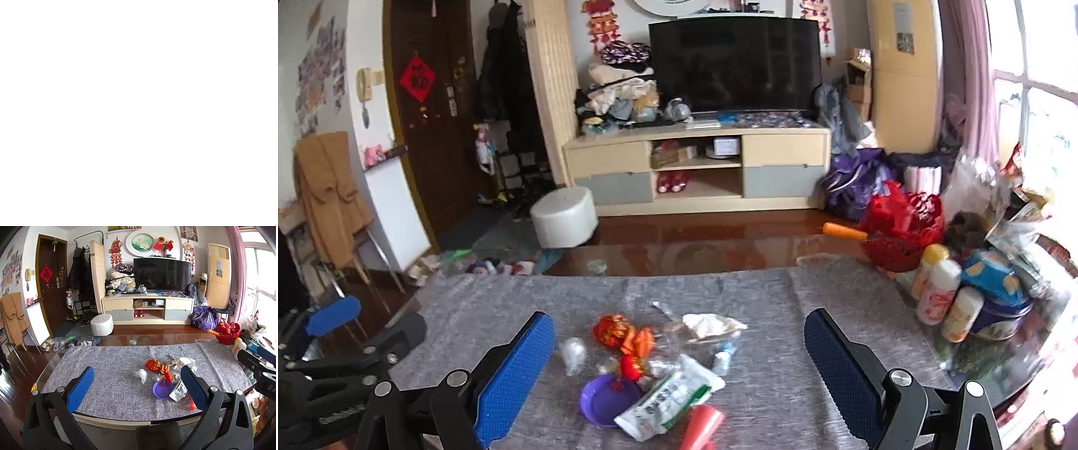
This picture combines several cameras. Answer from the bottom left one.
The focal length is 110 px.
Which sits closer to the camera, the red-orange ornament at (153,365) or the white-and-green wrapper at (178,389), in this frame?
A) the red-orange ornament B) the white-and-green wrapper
B)
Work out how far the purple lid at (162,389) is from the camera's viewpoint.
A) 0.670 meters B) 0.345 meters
B)
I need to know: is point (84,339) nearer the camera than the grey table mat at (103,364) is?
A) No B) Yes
A)
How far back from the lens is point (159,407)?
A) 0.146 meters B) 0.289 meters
B)
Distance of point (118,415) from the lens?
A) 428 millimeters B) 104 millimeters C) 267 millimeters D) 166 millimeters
C)
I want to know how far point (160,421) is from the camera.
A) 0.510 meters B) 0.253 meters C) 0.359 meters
B)
